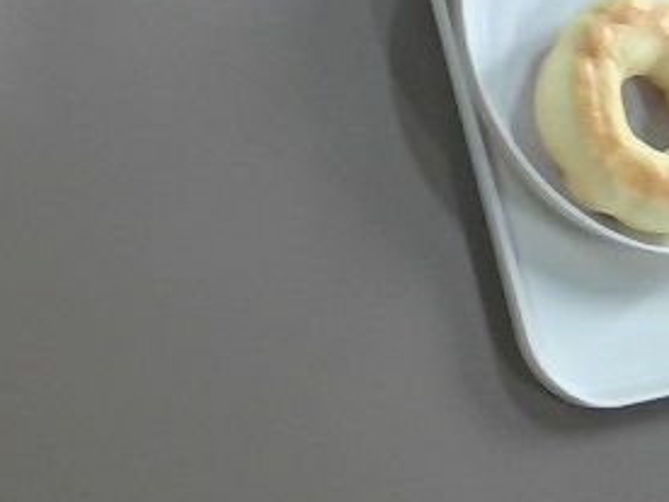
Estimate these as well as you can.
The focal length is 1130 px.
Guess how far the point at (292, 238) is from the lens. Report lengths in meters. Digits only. 0.452
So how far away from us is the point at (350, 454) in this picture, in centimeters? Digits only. 43.2
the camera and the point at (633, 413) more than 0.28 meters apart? Yes
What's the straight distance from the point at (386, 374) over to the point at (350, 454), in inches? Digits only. 1.4
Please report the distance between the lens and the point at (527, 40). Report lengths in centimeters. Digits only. 52.2
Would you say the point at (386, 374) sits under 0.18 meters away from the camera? No
